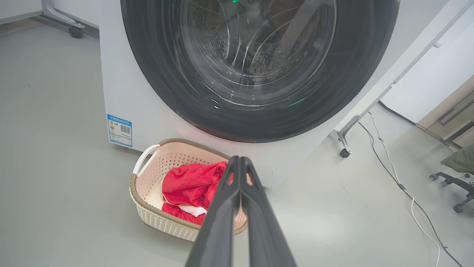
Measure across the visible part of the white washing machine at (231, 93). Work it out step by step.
Physical size ≈ 54.6 cm
Edge pixels: (104, 93), (357, 93)
Size in the image = 357 − 104 = 253 px
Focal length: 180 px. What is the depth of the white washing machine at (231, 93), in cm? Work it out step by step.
Depth = focal length × physical size ÷ size in the image = 180 × 54.6 ÷ 253 = 38.8 cm
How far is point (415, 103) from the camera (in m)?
2.668
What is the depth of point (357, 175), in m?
1.051
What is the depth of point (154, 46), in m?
0.327
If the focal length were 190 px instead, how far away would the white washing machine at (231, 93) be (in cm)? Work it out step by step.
Depth = focal length × physical size ÷ size in the image = 190 × 54.6 ÷ 253 = 41.0 cm
